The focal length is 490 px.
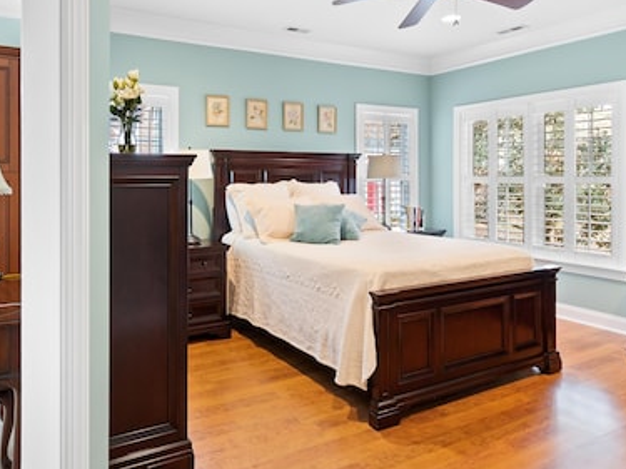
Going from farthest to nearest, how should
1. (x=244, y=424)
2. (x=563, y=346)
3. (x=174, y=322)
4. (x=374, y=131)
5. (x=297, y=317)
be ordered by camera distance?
1. (x=374, y=131)
2. (x=563, y=346)
3. (x=297, y=317)
4. (x=244, y=424)
5. (x=174, y=322)

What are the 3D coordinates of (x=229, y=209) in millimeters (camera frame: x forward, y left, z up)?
(4534, 803, 244)

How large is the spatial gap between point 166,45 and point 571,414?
4.22 m

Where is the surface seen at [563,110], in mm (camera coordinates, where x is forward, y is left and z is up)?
(5017, -2430, 1233)

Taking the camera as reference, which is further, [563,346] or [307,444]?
[563,346]

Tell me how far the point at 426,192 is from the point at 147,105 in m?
3.67

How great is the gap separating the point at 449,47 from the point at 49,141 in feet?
17.6

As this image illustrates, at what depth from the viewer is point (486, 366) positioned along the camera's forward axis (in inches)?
129

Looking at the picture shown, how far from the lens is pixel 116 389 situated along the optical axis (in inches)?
81.4

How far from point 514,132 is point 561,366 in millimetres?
2669

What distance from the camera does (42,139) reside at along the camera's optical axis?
1.24 meters

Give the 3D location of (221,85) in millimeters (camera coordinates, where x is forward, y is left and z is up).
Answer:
(4719, 931, 1495)

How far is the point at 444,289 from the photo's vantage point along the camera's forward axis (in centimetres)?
301

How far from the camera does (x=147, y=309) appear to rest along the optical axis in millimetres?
2121

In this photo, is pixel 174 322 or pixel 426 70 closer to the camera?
pixel 174 322

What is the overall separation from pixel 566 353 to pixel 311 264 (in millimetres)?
2266

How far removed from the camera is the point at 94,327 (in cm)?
139

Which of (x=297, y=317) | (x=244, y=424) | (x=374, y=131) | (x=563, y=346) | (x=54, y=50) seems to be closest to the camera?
(x=54, y=50)

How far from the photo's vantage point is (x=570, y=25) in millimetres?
4820

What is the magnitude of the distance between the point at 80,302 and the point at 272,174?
12.1 feet

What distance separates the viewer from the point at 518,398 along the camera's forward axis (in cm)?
324

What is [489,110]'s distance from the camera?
18.5 feet

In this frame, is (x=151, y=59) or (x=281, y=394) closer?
(x=281, y=394)
